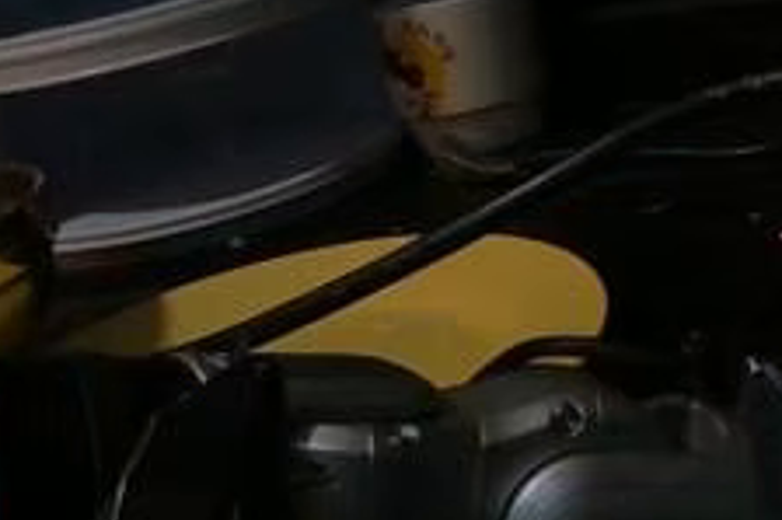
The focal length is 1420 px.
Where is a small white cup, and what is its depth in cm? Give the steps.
Location: (459, 36)
Opposite edges: (388, 79), (536, 54)
Size in pixels = sqrt((536 - 388)^2 + (79 - 54)^2) = 150 px
True size: about 7.6 cm
Distance from the camera = focal length * true size / size in pixels = 1420 * 7.6 / 150 = 71.9 cm
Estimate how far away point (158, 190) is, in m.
0.706
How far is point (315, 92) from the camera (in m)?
0.715
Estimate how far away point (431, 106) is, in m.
0.718
